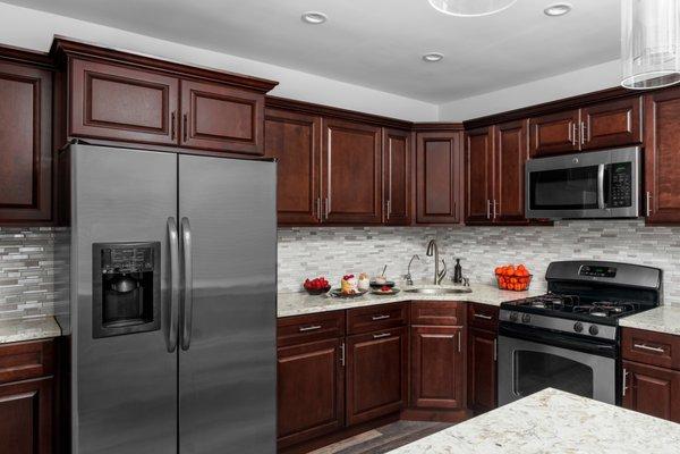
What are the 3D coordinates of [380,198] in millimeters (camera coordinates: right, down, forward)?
(307, -221, 3670)

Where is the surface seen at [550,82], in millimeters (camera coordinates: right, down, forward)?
(1619, -1113, 3703)

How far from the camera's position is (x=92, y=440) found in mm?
2090

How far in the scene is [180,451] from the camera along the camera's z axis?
2.33 m

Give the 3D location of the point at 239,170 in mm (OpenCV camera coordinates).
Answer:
(-520, -291, 2494)

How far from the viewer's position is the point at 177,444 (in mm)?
2318

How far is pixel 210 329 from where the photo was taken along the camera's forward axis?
2387 mm

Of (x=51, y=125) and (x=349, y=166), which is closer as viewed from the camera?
(x=51, y=125)

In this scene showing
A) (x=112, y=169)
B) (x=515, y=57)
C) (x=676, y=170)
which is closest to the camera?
(x=112, y=169)

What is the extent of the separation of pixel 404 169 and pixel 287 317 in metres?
1.63

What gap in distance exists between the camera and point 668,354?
2.44 m

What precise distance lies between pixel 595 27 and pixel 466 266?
7.06ft

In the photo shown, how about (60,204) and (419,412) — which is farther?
(419,412)

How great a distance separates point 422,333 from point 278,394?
3.82ft

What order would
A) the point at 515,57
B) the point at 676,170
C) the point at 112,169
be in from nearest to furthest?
1. the point at 112,169
2. the point at 676,170
3. the point at 515,57

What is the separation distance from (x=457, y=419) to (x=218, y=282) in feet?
6.83

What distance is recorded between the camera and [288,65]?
3.48 meters

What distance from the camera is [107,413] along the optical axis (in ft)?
6.96

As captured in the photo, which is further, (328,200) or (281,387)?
(328,200)

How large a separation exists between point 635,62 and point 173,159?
191cm

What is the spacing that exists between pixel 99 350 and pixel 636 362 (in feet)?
8.76

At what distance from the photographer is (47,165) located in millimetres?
2422

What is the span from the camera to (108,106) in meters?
2.31
